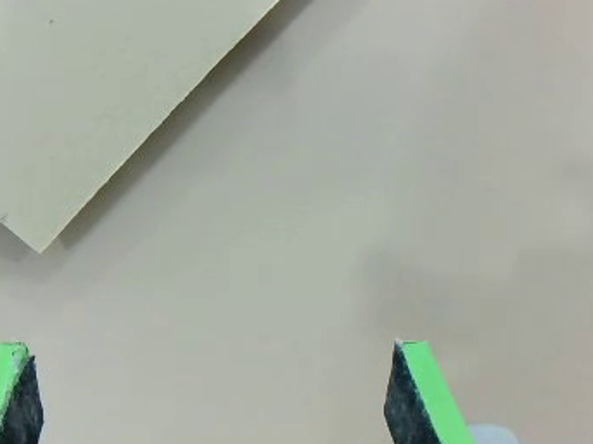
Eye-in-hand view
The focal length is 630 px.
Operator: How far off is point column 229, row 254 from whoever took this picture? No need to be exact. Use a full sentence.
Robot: The camera sees point column 229, row 254 at a depth of 36cm.
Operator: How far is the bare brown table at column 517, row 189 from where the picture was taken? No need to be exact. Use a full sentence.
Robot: From the viewpoint of this photo, the bare brown table at column 517, row 189 is 37cm away.
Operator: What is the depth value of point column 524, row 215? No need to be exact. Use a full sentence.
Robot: From the viewpoint of this photo, point column 524, row 215 is 37cm away.
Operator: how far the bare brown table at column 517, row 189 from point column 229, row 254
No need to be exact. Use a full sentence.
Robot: The 3D distance between the bare brown table at column 517, row 189 and point column 229, row 254 comes to 18cm.
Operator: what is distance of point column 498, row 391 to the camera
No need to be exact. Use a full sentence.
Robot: From where the picture was taken, point column 498, row 391 is about 36cm away.
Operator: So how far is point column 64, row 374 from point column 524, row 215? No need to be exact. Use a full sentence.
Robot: As the crow flies, point column 64, row 374 to point column 524, row 215 is 29cm.
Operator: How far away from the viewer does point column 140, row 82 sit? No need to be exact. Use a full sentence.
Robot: Looking through the camera, point column 140, row 82 is about 33cm away.
